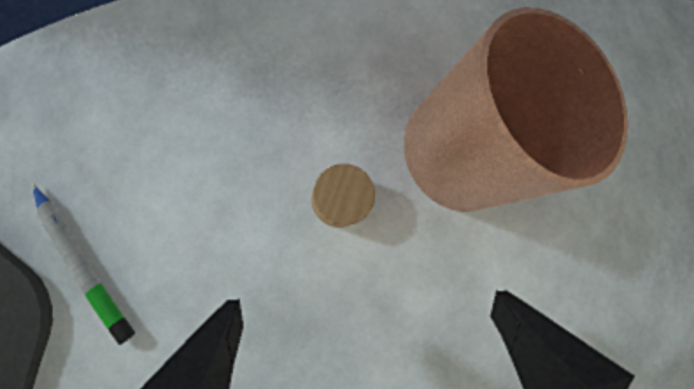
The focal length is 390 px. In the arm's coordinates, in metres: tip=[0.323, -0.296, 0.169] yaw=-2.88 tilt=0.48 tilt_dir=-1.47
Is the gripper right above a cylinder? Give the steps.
Cylinder: at (342, 195)
Going straight down, the gripper lands at: (343, 288)
Gap right in the picture ≈ -0.003 m
Gap up in the picture ≈ 0.052 m
Picture right, in the arm's axes = (cos(yaw), sin(yaw)) = (cos(-2.88), sin(-2.88)) = (-0.966, -0.259)
Picture up, in the arm's axes = (-sin(yaw), cos(yaw)) = (0.259, -0.966)
Move = gap right × picture right + gap up × picture up = -0.003 × (-0.966, -0.259) + 0.052 × (0.259, -0.966) = (0.016, -0.049) m
New position = tip + move = (0.323, -0.296) + (0.016, -0.049) = (0.339, -0.345) m
Length of the move = √(0.016² + (-0.049)²) = 0.052 m
Lined up (within 0.02 m)? 0.052 ≥ 0.02, so no
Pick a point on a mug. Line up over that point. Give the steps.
Mug: at (535, 104)
Going straight down, the gripper lands at: (343, 288)
Gap right in the picture ≈ 0.113 m
Gap up in the picture ≈ 0.105 m
Picture right, in the arm's axes = (cos(yaw), sin(yaw)) = (cos(-2.88), sin(-2.88)) = (-0.966, -0.259)
Picture up, in the arm's axes = (-sin(yaw), cos(yaw)) = (0.259, -0.966)
Move = gap right × picture right + gap up × picture up = 0.113 × (-0.966, -0.259) + 0.105 × (0.259, -0.966) = (-0.082, -0.131) m
New position = tip + move = (0.323, -0.296) + (-0.082, -0.131) = (0.241, -0.427) m
Length of the move = √((-0.082)² + (-0.131)²) = 0.155 m
Lined up before the move (within 0.02 m)? 0.155 ≥ 0.02, so no
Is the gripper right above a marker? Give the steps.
Marker: at (81, 268)
Going straight down, the gripper lands at: (343, 288)
Gap right in the picture ≈ -0.160 m
Gap up in the picture ≈ 0.013 m
Picture right, in the arm's axes = (cos(yaw), sin(yaw)) = (cos(-2.88), sin(-2.88)) = (-0.966, -0.259)
Picture up, in the arm's axes = (-sin(yaw), cos(yaw)) = (0.259, -0.966)
Move = gap right × picture right + gap up × picture up = -0.160 × (-0.966, -0.259) + 0.013 × (0.259, -0.966) = (0.158, 0.029) m
New position = tip + move = (0.323, -0.296) + (0.158, 0.029) = (0.481, -0.267) m
Length of the move = √(0.158² + 0.029²) = 0.161 m
Lined up (within 0.02 m)? 0.161 ≥ 0.02, so no
